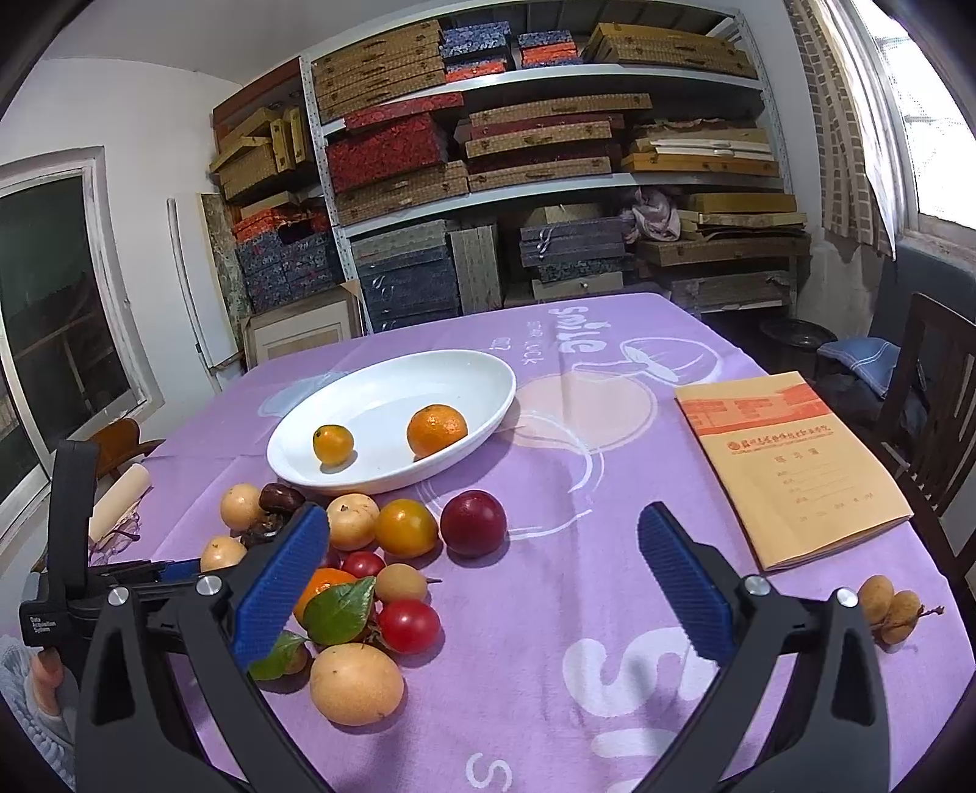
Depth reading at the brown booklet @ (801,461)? 20.3 cm.
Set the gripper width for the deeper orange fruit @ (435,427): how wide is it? 4.7 cm.
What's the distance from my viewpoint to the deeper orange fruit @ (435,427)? 28.4 cm.
